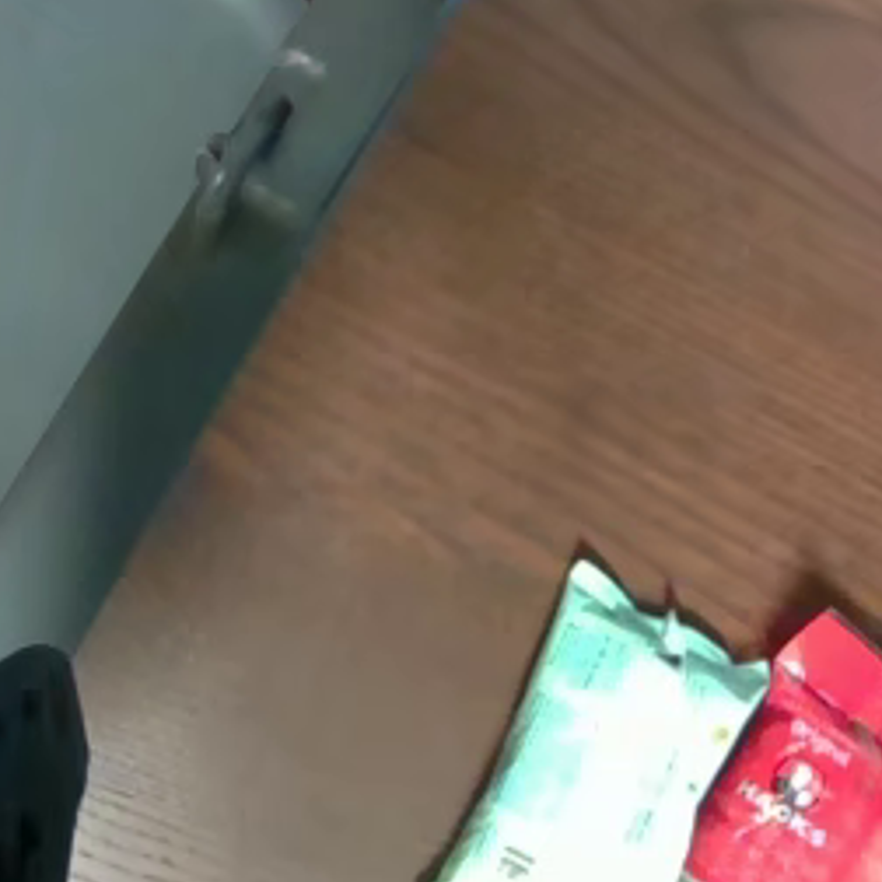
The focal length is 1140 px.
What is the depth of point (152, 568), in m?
0.393
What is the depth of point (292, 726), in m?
0.396
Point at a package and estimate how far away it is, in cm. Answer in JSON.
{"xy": [638, 701], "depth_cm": 39.9}
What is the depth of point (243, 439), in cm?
40.9
